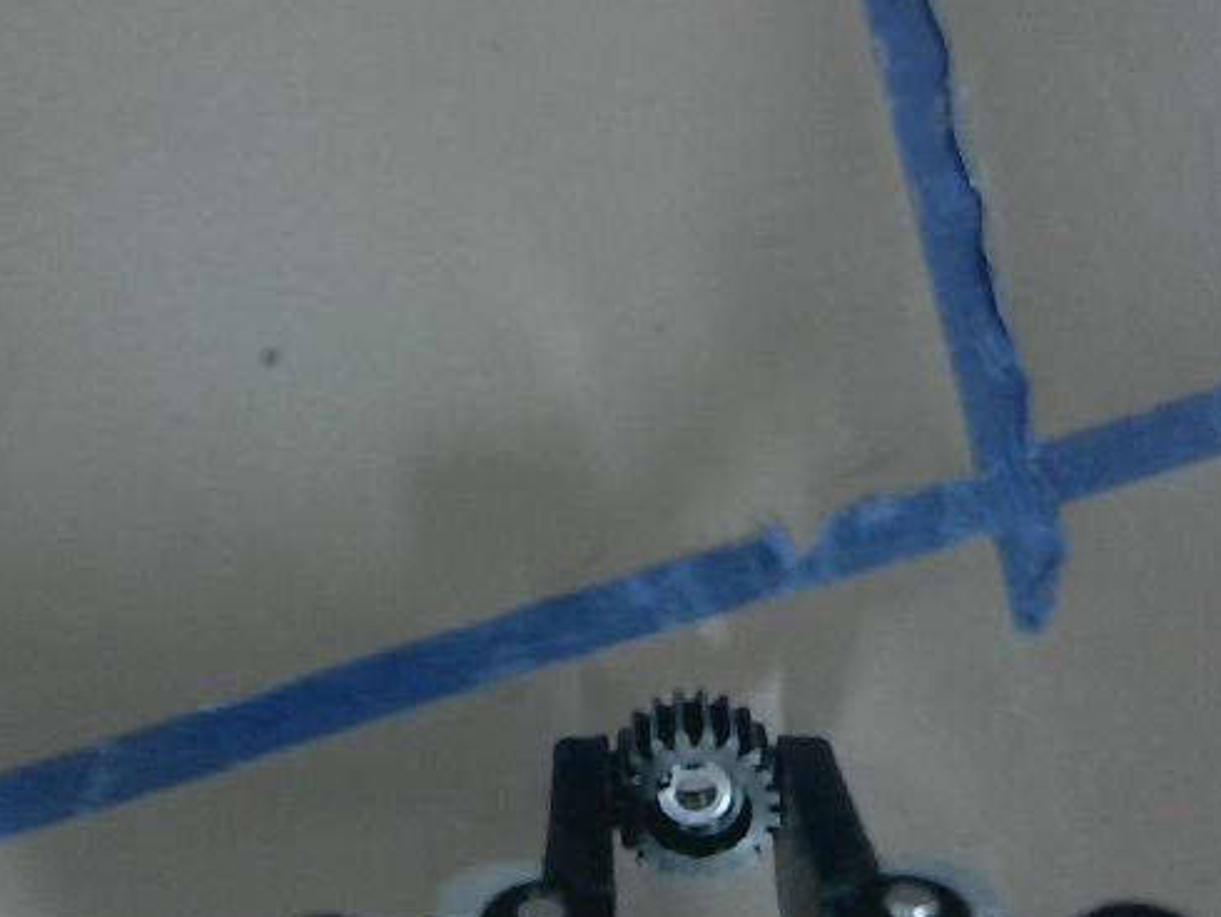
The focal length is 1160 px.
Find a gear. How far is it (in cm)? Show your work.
Location: (698, 796)
Opposite edges: (622, 785), (774, 779)
Apparent size = sqrt((774 - 622)^2 + (785 - 779)^2) = 152 px
Actual size: about 1.9 cm
Distance = focal length * actual size / apparent size = 1160 * 1.9 / 152 = 14.5 cm
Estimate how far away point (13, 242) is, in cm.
15.0
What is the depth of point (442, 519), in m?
0.162
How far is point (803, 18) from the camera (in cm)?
14.8
